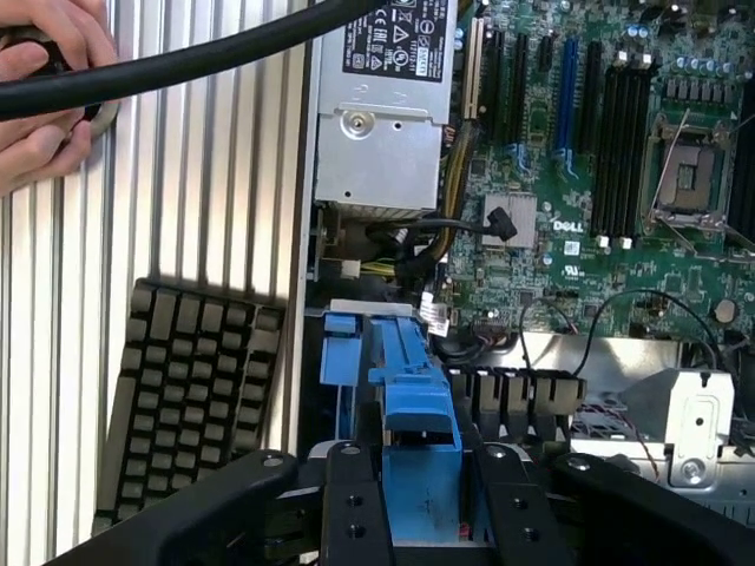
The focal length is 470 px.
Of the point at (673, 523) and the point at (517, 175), the point at (673, 523) is higher.
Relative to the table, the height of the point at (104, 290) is 0.0 cm.
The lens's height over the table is 40.5 cm.
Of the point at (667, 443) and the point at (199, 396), the point at (199, 396) is lower.
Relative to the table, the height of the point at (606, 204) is 1.7 cm.
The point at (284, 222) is 0.0 cm above the table.
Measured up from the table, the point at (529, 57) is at 1.7 cm.
